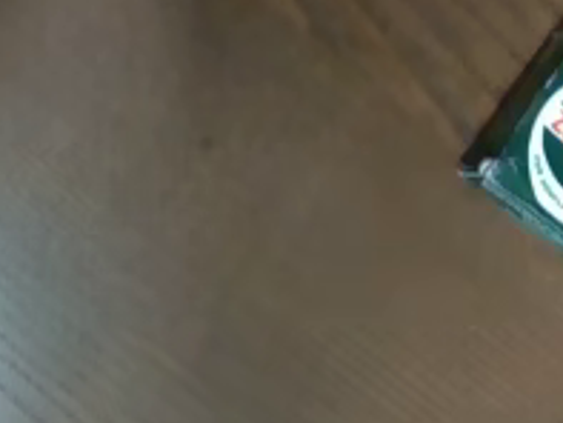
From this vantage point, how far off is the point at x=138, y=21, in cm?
I'd say 34.1cm.

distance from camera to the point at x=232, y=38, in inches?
Looks like 13.7in.

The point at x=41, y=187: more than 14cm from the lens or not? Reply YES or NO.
YES

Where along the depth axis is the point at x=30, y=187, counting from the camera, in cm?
I'd estimate 33.5cm.

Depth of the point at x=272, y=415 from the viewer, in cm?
Somewhere near 36.1cm.

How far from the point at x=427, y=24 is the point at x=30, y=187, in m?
roughly 0.159m

